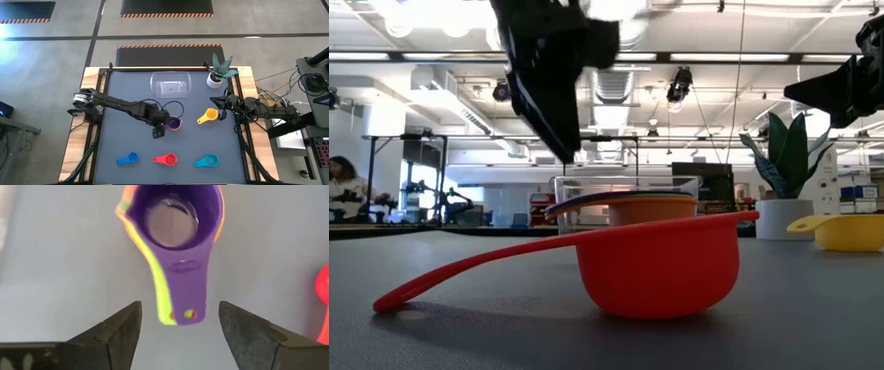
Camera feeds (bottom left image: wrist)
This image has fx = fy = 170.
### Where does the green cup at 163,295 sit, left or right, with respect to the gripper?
For the green cup at 163,295, it's left.

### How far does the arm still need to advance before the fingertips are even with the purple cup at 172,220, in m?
0.110 metres along the approach axis.

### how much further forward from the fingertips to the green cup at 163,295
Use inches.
Close to 1.5 inches.

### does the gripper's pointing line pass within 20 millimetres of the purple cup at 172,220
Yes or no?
No.

